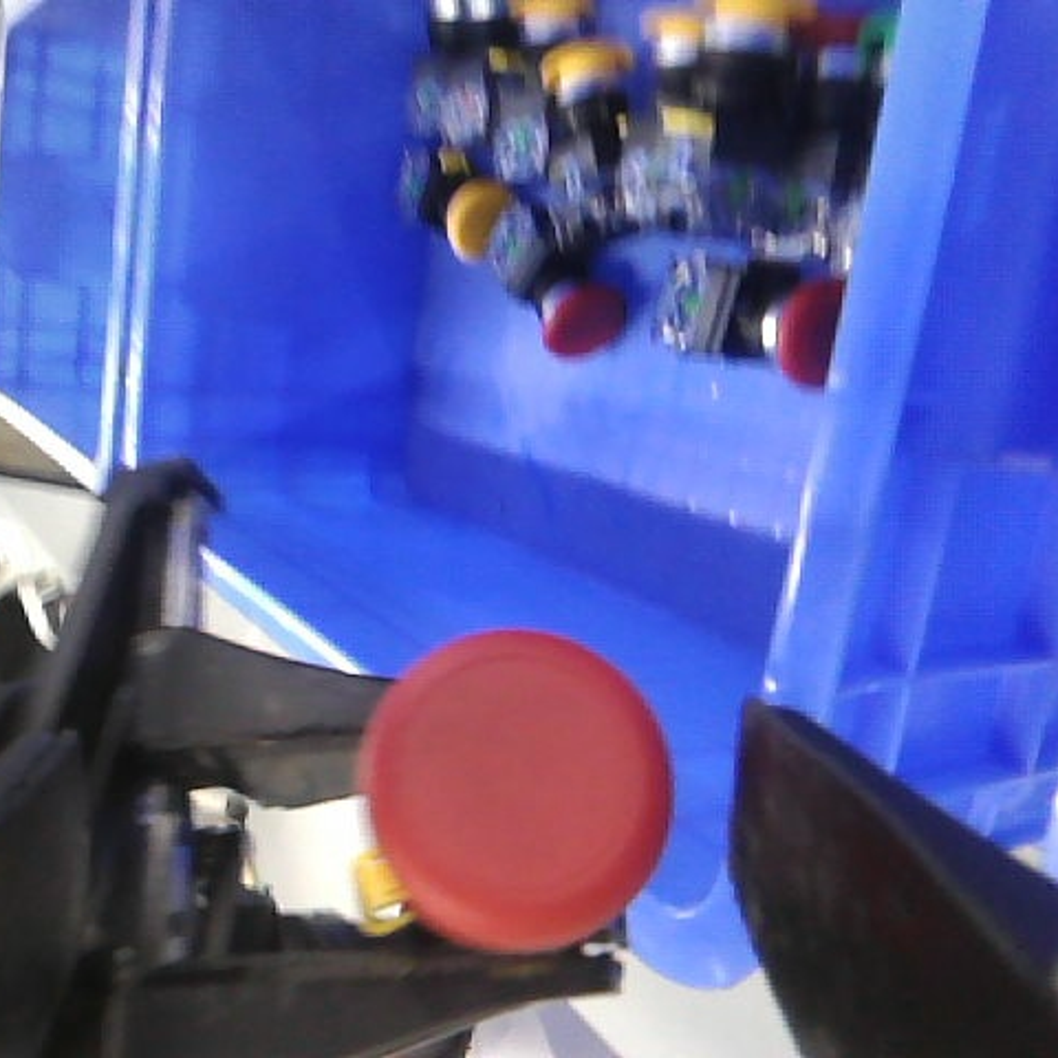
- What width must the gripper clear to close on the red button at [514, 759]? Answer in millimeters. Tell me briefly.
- Side to side, the width of the red button at [514, 759] is about 33 millimeters.
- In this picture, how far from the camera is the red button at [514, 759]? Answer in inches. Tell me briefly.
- Along the camera's viewing axis, the red button at [514, 759] is 4.7 inches out.
